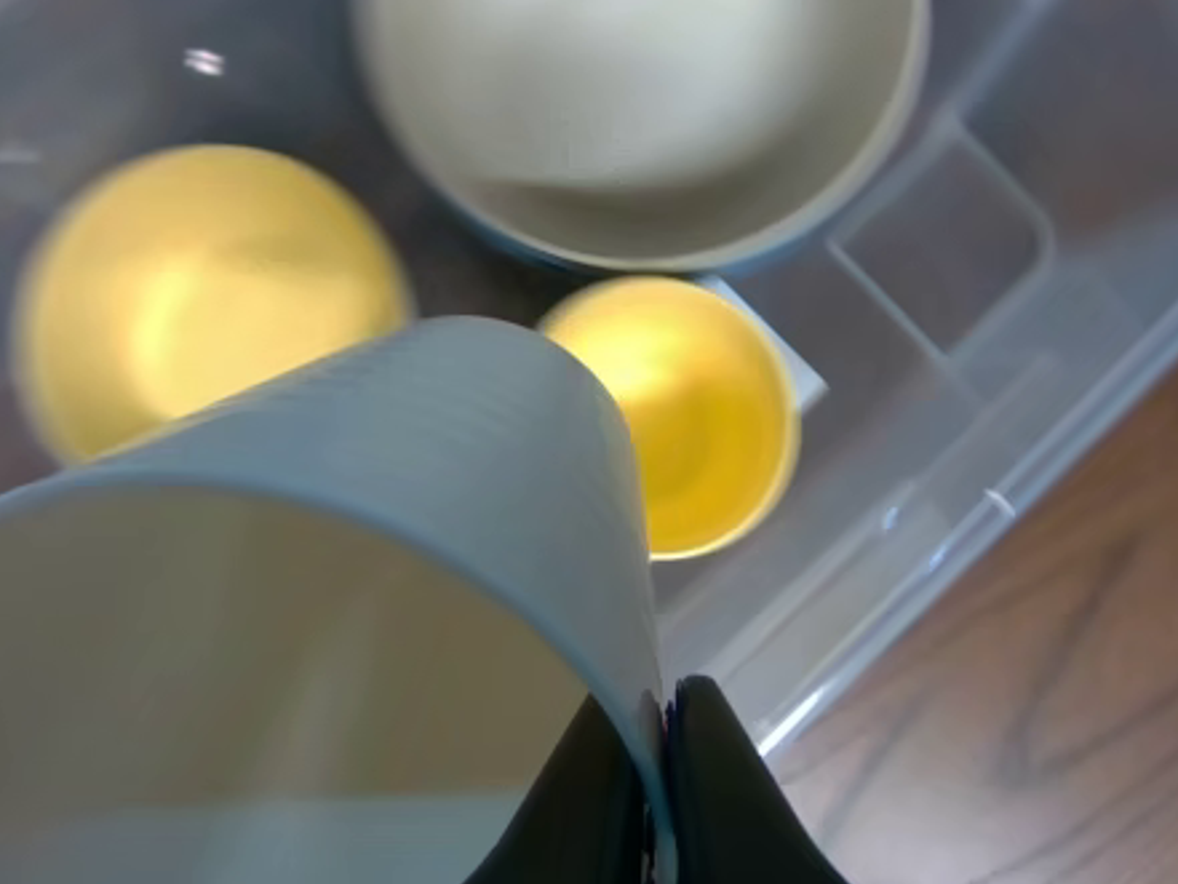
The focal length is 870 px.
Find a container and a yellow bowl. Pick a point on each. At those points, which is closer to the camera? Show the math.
Container: at (1144, 132), depth ≈ 36.6 cm
Yellow bowl: at (674, 348), depth ≈ 27.3 cm
Comparison: 27.3 < 36.6
Closer: yellow bowl
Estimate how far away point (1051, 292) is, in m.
0.36
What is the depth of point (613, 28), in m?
0.32
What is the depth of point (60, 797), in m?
0.09
